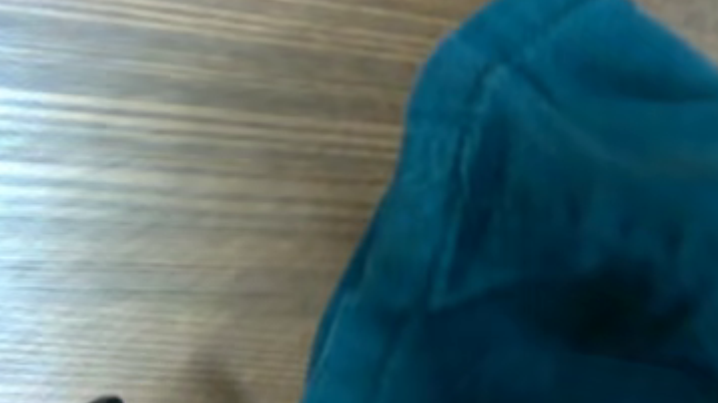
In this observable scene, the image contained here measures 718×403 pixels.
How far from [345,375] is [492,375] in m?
0.030

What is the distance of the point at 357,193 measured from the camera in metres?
0.141

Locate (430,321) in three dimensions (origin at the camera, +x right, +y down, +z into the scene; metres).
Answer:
(0.015, 0.025, 0.134)

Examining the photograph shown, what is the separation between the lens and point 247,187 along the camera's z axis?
137 millimetres

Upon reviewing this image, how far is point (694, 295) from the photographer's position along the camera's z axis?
0.128m

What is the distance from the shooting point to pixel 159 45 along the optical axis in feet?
0.441

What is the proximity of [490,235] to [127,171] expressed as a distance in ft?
0.241

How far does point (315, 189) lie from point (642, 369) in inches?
3.06

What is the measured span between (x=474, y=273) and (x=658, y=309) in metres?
0.039

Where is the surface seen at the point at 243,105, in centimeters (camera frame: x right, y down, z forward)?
(-2.3, -2.0, 13.7)

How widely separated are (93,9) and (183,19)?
17mm

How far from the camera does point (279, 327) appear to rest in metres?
0.136

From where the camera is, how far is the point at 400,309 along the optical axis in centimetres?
13.5

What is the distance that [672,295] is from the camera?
12.9 cm

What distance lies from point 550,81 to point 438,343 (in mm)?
63

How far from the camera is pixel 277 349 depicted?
13.6 cm

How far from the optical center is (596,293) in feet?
0.429

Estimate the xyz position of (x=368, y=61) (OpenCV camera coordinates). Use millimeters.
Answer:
(2, -31, 143)
